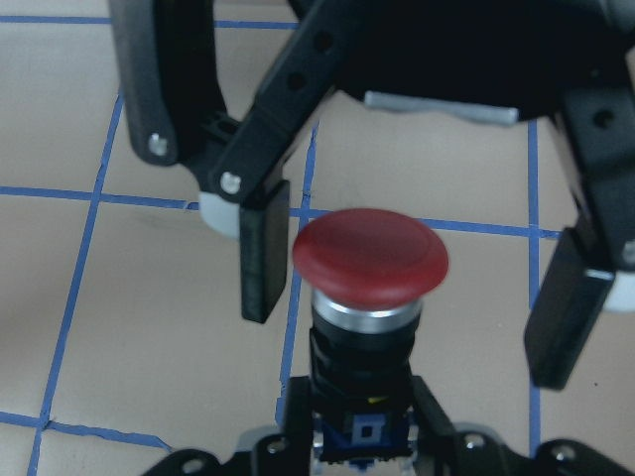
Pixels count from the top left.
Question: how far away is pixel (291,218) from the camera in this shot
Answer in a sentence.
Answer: It's 500 millimeters away.

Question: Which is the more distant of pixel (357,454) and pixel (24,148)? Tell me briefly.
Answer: Probably pixel (24,148).

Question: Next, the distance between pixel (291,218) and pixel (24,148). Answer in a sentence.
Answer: It comes to 336 millimeters.

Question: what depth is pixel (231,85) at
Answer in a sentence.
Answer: Pixel (231,85) sits about 547 millimeters away.

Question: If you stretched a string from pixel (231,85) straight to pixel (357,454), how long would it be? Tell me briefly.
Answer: Close to 510 millimeters.

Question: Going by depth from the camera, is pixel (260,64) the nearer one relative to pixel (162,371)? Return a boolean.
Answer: False

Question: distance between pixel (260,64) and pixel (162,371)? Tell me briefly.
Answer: Straight line: 365 millimeters.

